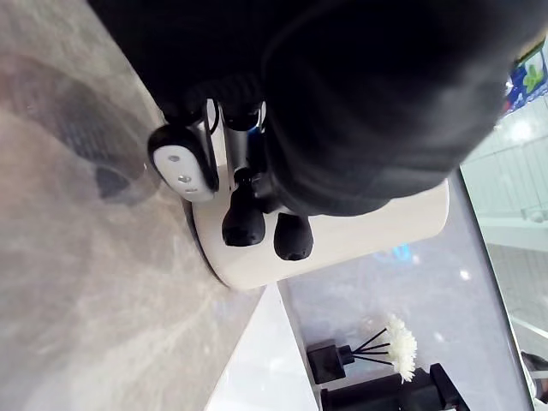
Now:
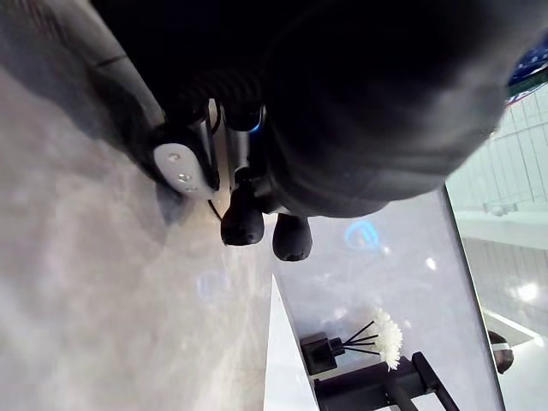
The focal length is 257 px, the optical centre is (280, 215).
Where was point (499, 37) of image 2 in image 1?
on the gripper
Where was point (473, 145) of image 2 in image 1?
on the gripper
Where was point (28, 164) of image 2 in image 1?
out of view
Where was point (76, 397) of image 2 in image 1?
out of view
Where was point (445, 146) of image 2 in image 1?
on the gripper
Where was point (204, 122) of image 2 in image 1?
on the gripper
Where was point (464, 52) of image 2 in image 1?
on the gripper
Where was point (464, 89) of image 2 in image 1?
on the gripper
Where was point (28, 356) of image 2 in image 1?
out of view
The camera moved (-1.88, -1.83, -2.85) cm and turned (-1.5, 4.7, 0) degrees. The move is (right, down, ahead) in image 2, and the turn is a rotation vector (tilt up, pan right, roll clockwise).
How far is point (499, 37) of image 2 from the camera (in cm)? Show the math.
Same point in image 1: it moves with the camera, so can't triangulate
Depth ≈ 3.7 cm
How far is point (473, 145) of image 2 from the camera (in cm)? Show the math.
Same point in image 1: it moves with the camera, so can't triangulate
Depth ≈ 5.4 cm
